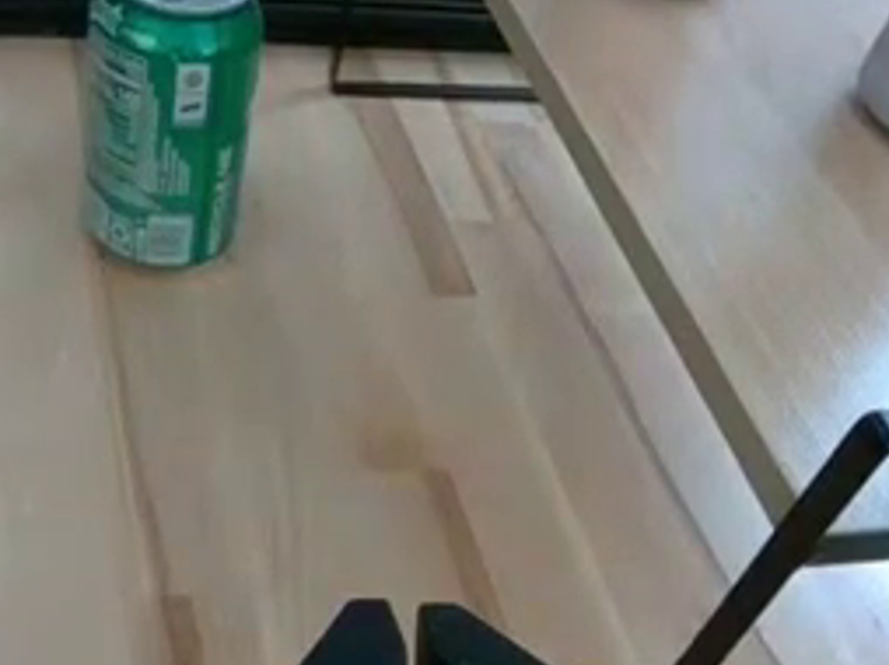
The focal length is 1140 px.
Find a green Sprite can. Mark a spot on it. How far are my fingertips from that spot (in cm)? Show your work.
Where the fingertips would meet: pixel (432, 659), depth ≈ 10.9 cm
Green Sprite can: pixel (169, 8), depth ≈ 39.8 cm
Ahead = object depth - fingertip depth = 39.8 - 10.9 = 28.9 cm
Right of the fingertips ≈ -6.4 cm
Down from the fingertips ≈ -17.9 cm
Straight-line distance = sqrt(ahead^2 + right^2 + down^2) = sqrt(28.9^2 + (-6.4)^2 + (-17.9)^2) = 34.6 cm
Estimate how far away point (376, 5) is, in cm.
64.6
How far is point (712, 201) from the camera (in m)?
0.34
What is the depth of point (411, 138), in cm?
59.0
